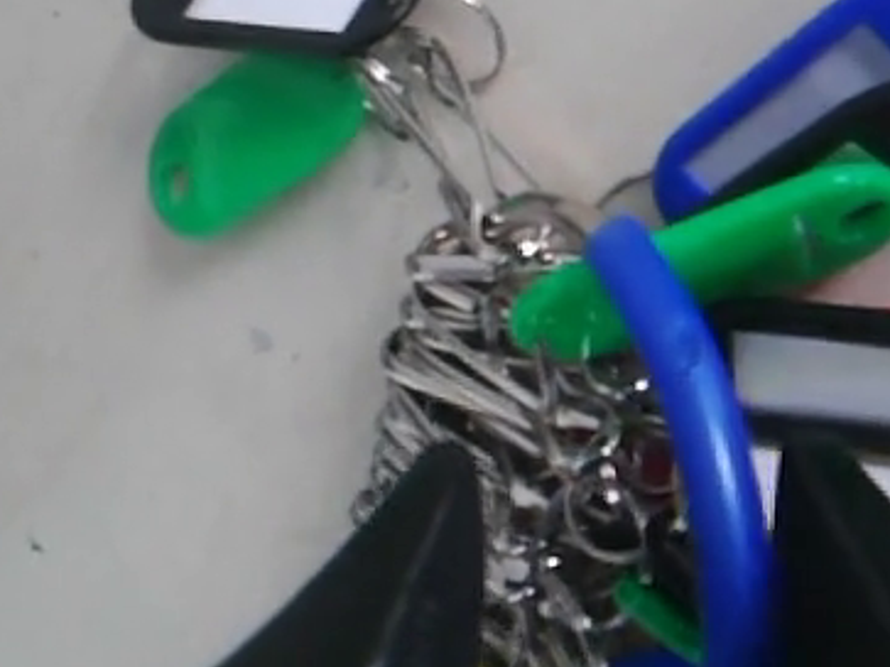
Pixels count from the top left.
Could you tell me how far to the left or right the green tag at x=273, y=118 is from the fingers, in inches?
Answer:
left by 2.0
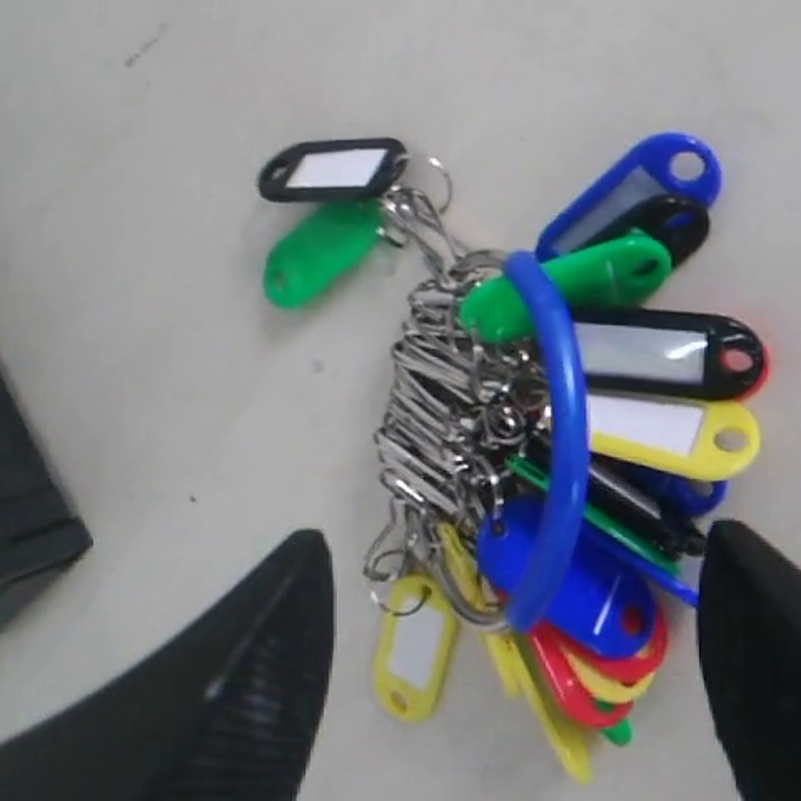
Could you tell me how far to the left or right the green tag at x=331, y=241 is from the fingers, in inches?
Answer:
left by 2.0
